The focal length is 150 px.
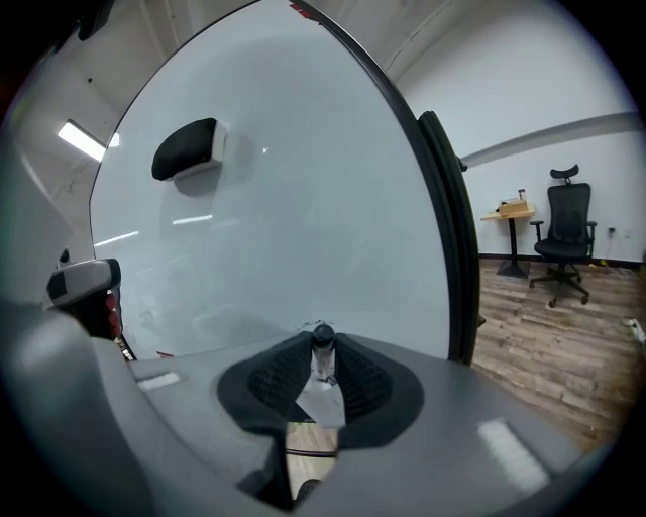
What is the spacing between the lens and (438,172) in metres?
0.123

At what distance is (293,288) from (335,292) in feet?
0.156

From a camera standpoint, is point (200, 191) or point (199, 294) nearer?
point (200, 191)

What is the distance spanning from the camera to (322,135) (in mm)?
132

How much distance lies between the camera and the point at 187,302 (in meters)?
0.193

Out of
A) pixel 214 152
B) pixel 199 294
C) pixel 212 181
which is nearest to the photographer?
pixel 214 152

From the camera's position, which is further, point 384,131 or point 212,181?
point 212,181

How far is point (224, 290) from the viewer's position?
6.99 inches

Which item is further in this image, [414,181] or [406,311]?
[406,311]

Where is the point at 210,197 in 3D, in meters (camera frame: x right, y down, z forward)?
(-0.142, -0.075, 0.156)

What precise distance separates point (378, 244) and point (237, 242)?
0.157 m

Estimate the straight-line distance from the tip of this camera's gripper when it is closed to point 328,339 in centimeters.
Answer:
1.3

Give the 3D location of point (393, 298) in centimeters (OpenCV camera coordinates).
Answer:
(7.6, 4.6, 15.8)

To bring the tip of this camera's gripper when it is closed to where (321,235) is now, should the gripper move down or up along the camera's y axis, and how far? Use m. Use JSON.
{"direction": "up", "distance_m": 0.075}

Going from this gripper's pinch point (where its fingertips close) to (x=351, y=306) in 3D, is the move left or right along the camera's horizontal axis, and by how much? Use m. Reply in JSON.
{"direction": "right", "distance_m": 0.037}

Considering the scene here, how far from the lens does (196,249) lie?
0.564 feet

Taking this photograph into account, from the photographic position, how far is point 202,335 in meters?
0.201

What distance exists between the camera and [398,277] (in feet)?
0.503

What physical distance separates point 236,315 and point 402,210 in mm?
238

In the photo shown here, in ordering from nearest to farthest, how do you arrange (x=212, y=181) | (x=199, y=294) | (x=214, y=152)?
(x=214, y=152) → (x=212, y=181) → (x=199, y=294)

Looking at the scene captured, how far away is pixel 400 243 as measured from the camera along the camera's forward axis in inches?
5.77

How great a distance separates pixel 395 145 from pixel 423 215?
78 mm

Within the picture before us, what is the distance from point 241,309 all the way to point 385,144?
25.5 centimetres

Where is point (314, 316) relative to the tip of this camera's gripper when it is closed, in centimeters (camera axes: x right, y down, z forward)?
(-0.5, 1.6, 6.4)

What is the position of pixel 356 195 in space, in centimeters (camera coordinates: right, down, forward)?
(3.2, -6.1, 14.2)

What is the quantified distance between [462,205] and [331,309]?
18.2 cm

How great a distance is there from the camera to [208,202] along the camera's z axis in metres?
0.158
